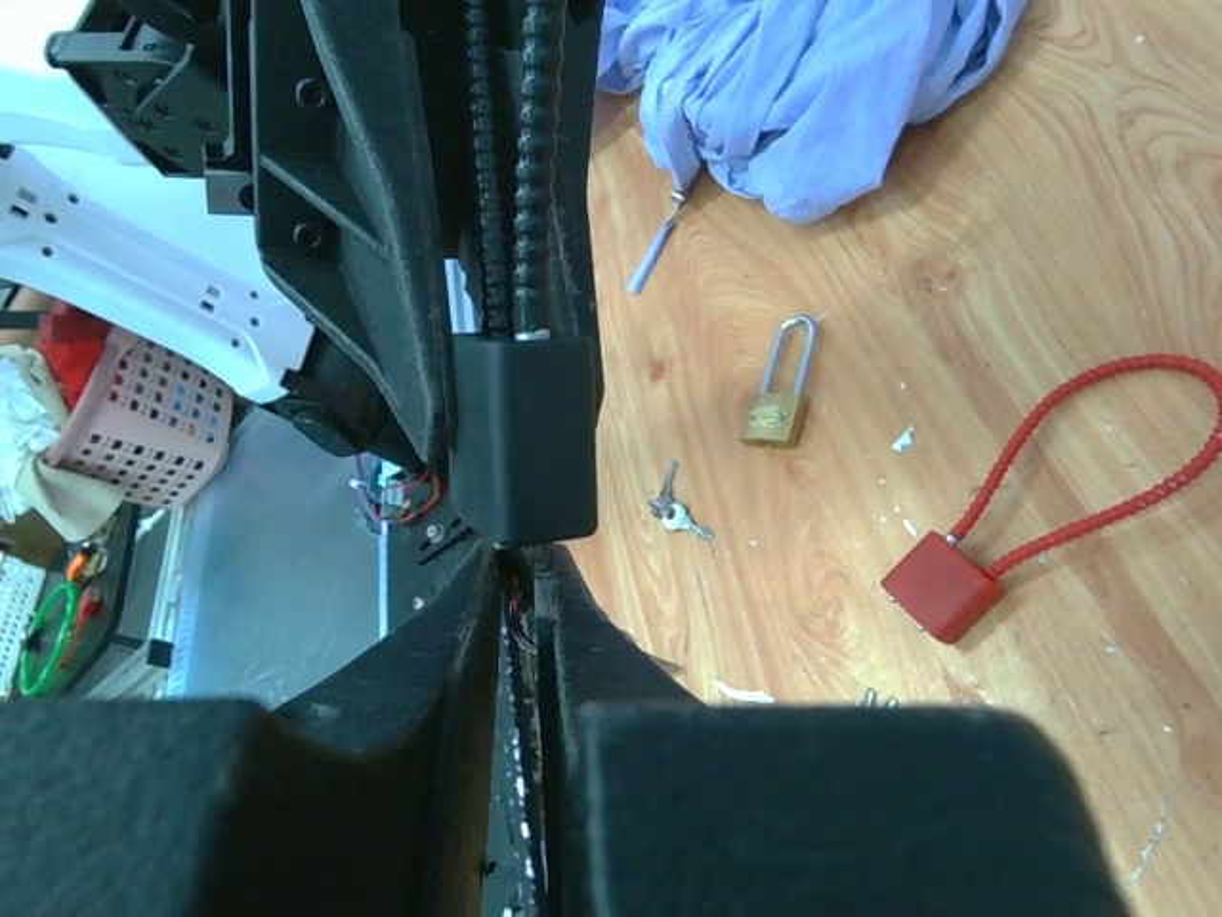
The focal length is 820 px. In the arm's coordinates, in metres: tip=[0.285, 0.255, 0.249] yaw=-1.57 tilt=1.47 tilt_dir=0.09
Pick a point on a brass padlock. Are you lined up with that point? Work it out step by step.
Brass padlock: at (778, 409)
Where the gripper would land, going straight down: (982, 771)
Gap right in the image ≈ -0.049 m
Gap up in the image ≈ 0.181 m
Image right, in the arm's axes = (cos(yaw), sin(yaw)) = (cos(-1.57), sin(-1.57)) = (0.001, -1.000)
Image up, in the arm's axes = (-sin(yaw), cos(yaw)) = (1.000, 0.001)
Move = gap right · image right + gap up · image up = -0.049 · (0.001, -1.000) + 0.181 · (1.000, 0.001) = (0.181, 0.049) m
New position = tip + move = (0.285, 0.255) + (0.181, 0.049) = (0.466, 0.304) m
Length of the move = √(0.181² + 0.049²) = 0.188 m
Lined up (within 0.02 m)? 0.188 ≥ 0.02, so no
